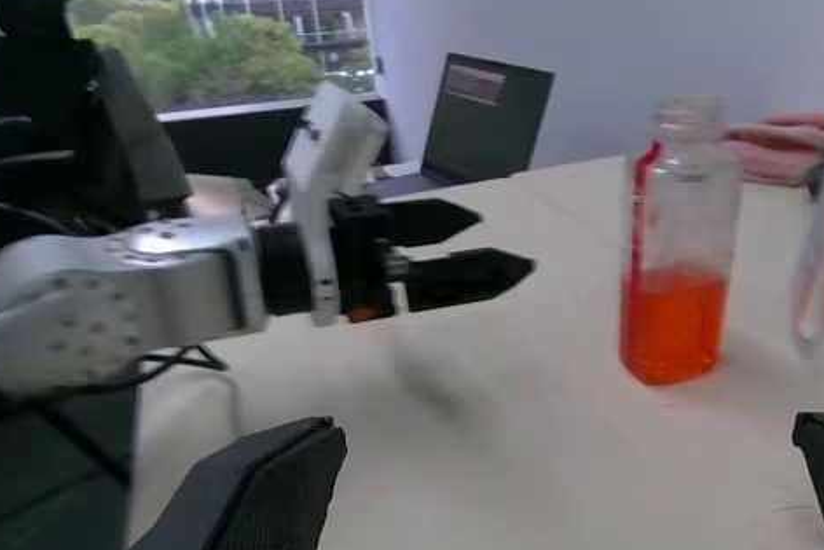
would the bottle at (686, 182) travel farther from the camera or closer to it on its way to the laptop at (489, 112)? Farther.
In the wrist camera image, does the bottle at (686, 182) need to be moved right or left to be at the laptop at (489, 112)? Left.
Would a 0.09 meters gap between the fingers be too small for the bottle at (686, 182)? No.
